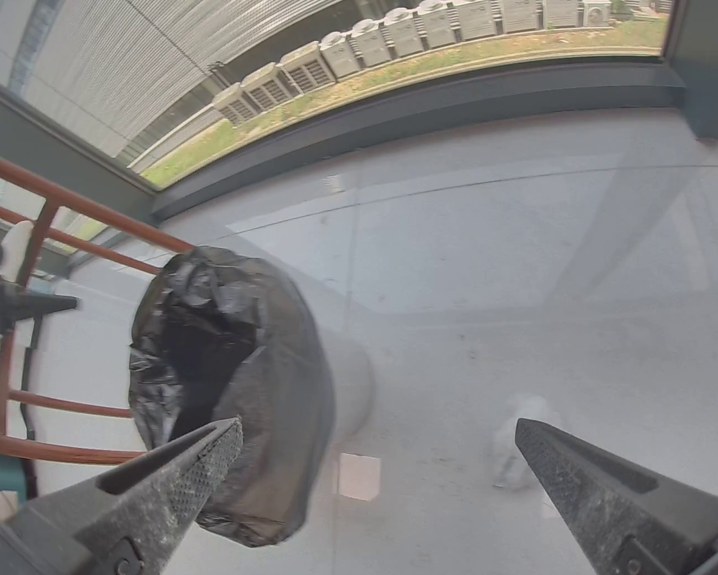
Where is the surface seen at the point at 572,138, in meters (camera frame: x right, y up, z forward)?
(0.355, 0.252, 0.375)

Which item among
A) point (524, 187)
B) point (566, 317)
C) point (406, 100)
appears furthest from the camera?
point (406, 100)

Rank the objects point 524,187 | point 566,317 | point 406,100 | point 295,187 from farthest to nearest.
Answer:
point 295,187 > point 406,100 > point 524,187 > point 566,317

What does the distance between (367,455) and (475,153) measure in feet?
1.691

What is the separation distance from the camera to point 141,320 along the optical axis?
0.279 metres

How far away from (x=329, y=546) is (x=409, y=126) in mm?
738

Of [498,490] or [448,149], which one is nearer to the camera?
[498,490]

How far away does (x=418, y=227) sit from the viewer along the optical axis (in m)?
0.456

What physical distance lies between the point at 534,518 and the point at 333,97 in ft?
2.634

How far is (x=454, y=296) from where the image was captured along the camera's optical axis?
1.302 feet

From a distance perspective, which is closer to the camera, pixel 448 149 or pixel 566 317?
pixel 566 317

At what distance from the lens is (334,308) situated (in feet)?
1.574

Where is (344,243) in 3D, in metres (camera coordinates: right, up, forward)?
(-0.027, 0.078, 0.511)

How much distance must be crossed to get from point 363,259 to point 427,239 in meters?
0.111

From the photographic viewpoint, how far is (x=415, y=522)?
0.321 metres

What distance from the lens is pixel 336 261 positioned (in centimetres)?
50.6

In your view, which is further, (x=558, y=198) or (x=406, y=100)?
(x=406, y=100)

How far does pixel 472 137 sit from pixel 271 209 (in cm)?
44.7

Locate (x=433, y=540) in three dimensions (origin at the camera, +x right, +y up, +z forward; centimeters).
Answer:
(9.4, -34.0, 30.2)

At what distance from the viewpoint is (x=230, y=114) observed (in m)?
0.602

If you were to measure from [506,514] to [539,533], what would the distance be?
0.052 meters

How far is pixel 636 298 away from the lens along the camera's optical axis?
279 millimetres

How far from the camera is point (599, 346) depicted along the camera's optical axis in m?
0.288
